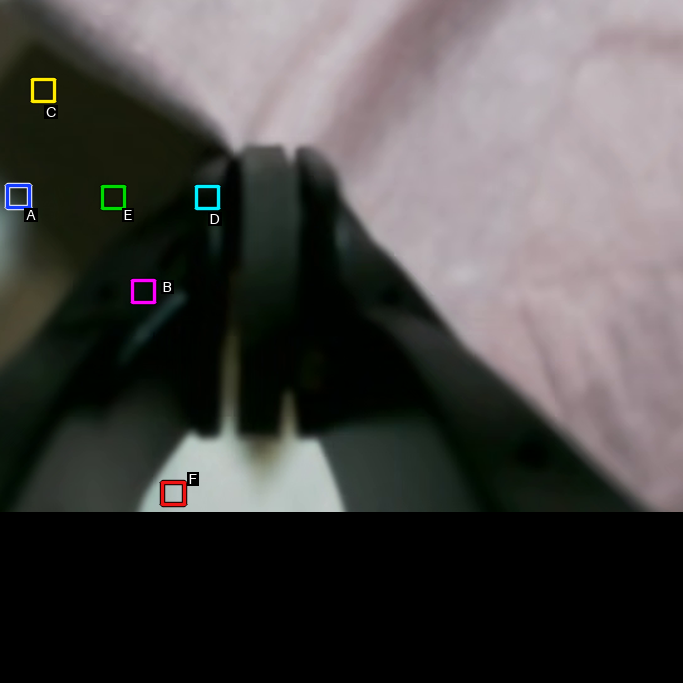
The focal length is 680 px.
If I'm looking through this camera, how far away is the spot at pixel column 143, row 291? 8.4 centimeters.
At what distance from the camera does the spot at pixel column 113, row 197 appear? 12.7 centimeters.
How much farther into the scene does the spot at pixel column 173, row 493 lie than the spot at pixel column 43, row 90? 2.5 centimeters.
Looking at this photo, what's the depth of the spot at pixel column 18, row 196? 11.5 centimeters.
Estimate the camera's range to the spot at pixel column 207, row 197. 10.2 centimeters.
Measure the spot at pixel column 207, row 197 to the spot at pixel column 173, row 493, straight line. 7.1 centimeters.
